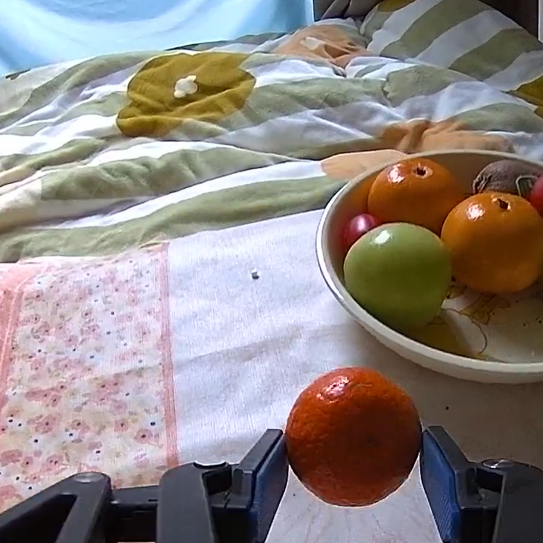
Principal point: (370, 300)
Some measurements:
Operator: Give me the signed offset of the mandarin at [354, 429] from the camera along each of the axes x right, y up, z backward, in inches.
Robot: (0.0, -1.1, -5.3)
